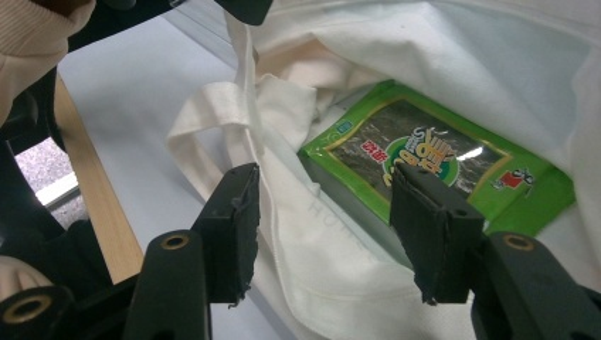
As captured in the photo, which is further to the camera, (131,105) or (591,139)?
(131,105)

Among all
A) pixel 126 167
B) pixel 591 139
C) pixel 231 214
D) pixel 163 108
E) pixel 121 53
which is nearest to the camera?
pixel 231 214

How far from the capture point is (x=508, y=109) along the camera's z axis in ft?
0.672

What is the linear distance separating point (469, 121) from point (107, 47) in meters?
0.456

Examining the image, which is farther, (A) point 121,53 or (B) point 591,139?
(A) point 121,53

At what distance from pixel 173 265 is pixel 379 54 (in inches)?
8.58

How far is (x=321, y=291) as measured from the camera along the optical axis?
16.2 centimetres

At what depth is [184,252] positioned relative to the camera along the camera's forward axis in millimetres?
64

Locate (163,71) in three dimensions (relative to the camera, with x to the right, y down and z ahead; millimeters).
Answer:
(-163, -118, 368)

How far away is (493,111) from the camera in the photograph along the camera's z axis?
207mm

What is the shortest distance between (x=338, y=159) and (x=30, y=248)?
1.315ft

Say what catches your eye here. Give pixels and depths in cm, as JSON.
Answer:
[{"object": "packet", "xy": [438, 152], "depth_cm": 21.5}]

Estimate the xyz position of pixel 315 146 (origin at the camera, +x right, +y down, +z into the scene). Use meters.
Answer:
(0.012, -0.017, 0.231)

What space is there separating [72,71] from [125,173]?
8.64 inches

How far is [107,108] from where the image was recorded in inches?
13.46

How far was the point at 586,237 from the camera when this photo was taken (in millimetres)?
178

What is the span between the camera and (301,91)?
237mm

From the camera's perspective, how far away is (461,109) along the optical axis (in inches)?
8.72
